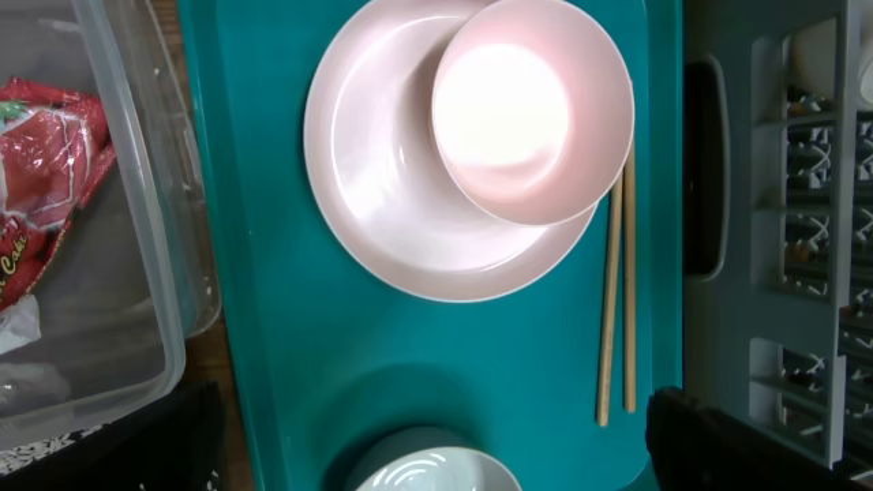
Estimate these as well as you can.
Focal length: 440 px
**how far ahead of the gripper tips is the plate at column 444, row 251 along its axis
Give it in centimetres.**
17.7

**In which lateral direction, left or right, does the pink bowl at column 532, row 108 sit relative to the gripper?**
right

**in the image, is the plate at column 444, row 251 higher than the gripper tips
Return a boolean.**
True

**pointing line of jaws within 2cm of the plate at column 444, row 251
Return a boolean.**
False

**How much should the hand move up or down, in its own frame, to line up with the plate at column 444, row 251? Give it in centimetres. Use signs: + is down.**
5.2

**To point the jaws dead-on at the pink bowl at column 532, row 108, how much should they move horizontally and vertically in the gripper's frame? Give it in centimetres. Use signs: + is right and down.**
[6.1, -2.8]

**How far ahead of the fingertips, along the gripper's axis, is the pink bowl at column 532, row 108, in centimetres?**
22.0

